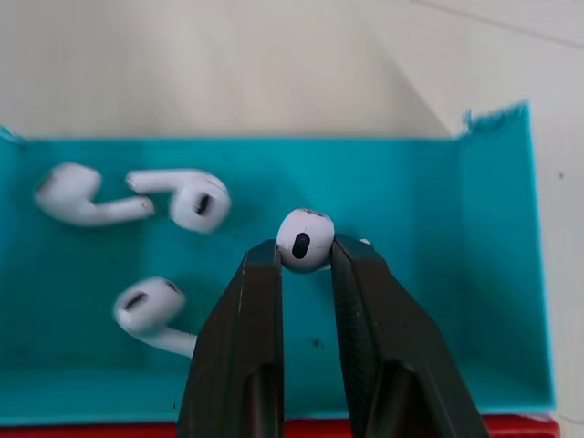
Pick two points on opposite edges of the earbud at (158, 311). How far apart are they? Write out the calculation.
True size ≈ 2.0 cm
Endpoints: (148, 344), (169, 281)
Size in the image = √((169 - 148)² + (344 - 281)²) = 66 px
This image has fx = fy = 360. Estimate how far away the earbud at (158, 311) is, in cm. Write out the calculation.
Distance from the camera = focal length · true size / size in the image = 360 · 2.0 / 66 = 10.9 cm
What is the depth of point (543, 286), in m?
0.09
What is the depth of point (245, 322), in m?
0.06
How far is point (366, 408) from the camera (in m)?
0.06
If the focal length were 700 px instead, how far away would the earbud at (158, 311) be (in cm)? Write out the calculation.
Distance from the camera = focal length · true size / size in the image = 700 · 2.0 / 66 = 21.2 cm
